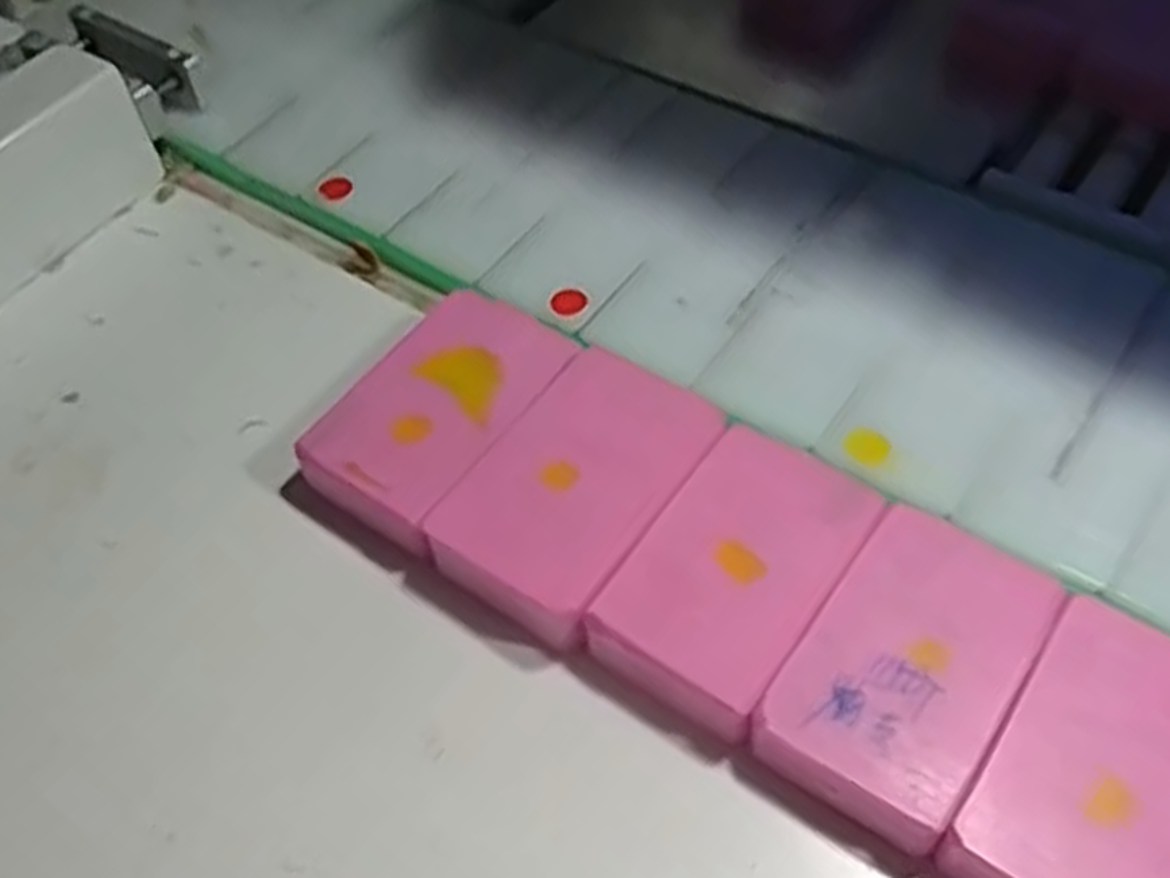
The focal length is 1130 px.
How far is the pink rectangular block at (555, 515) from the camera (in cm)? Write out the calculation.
Opposite edges: (645, 371), (485, 600)
Real span ~ 7.0 cm
Span in pixels = sqrt((645 - 485)**2 + (600 - 371)**2) = 279 px
Depth = focal length * real span / span in pixels = 1130 * 7.0 / 279 = 28.4 cm
